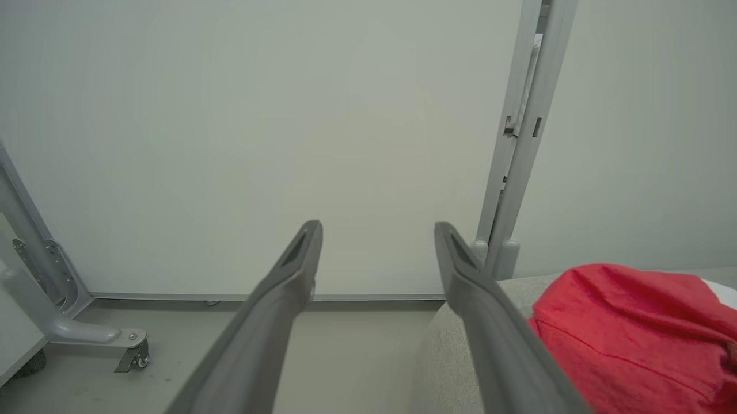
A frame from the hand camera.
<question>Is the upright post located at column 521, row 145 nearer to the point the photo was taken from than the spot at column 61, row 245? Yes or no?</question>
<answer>Yes.</answer>
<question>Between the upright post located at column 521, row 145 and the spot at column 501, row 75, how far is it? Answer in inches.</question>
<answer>approx 5.4 in</answer>
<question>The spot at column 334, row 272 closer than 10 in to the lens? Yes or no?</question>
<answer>No.</answer>
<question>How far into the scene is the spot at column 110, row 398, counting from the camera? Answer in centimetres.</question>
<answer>Around 53.2 cm.</answer>
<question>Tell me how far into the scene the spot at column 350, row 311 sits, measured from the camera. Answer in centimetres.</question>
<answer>The depth is 73.3 cm.</answer>
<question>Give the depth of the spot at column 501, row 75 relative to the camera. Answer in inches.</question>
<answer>Approximately 18.3 in.</answer>
